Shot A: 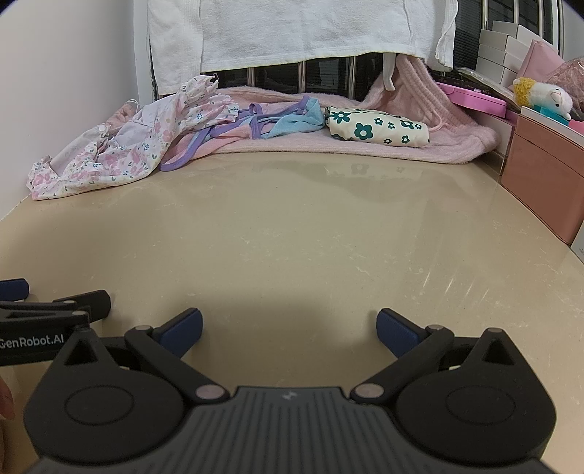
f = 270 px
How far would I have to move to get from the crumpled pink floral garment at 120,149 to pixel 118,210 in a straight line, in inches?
7.1
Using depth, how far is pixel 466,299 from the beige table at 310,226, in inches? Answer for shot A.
5.6
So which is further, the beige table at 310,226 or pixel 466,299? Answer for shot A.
beige table at 310,226
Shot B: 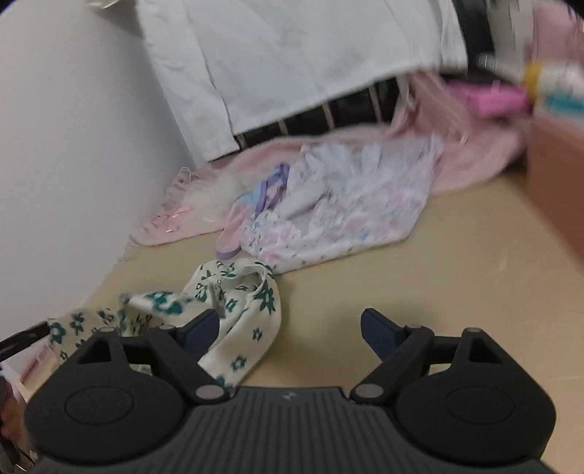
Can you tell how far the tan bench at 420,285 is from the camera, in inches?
10.0
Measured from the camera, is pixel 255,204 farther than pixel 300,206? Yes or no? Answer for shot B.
Yes
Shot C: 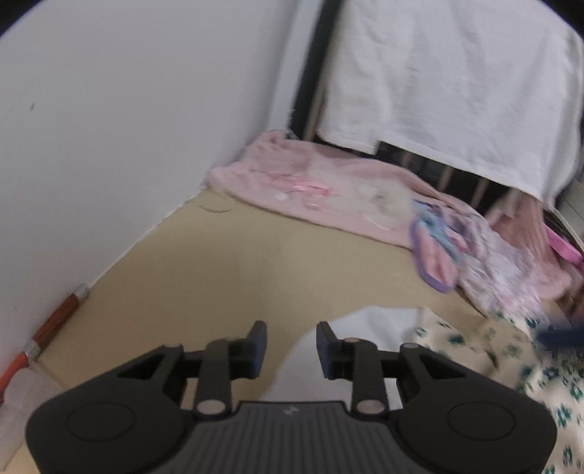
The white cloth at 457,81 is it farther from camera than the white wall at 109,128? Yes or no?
Yes
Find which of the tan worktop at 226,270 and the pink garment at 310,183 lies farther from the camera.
pink garment
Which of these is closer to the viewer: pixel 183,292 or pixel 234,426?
pixel 234,426
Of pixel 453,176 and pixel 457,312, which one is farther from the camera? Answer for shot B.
pixel 453,176
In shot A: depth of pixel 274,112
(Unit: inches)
18.4
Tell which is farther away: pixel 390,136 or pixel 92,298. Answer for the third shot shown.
pixel 390,136
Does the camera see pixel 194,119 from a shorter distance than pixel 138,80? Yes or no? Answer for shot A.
Yes
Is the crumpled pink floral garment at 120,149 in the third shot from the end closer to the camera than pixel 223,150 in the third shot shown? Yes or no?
Yes
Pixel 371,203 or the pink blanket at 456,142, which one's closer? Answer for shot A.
pixel 371,203
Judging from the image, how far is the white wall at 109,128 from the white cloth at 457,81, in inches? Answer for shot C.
27.2
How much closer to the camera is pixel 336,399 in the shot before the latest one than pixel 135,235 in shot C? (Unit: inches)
8.2
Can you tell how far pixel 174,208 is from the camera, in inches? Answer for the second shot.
26.0
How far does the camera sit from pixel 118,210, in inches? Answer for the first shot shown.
10.4
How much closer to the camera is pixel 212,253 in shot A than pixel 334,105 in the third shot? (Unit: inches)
12.4
